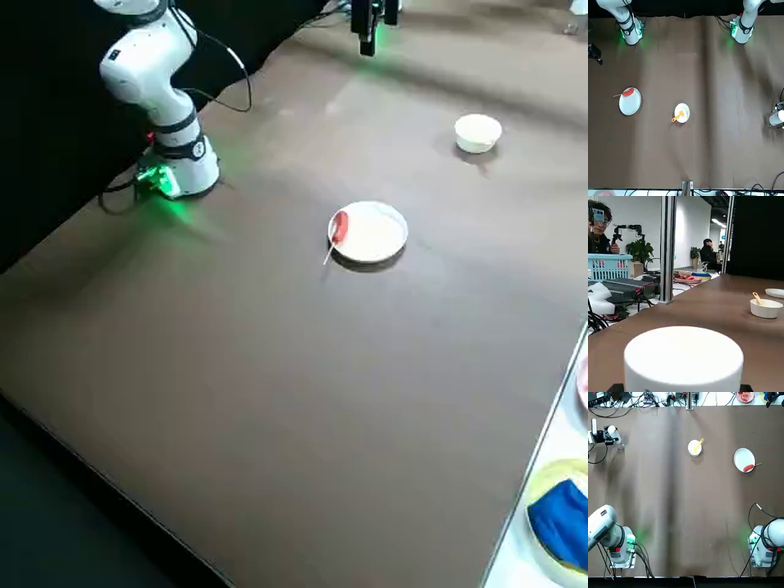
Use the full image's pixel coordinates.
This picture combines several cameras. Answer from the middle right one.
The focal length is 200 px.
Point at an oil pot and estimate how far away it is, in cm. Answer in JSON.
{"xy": [683, 381], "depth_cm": 7.9}
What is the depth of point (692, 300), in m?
0.904
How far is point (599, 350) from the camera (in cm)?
44.1
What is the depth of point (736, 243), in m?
1.777
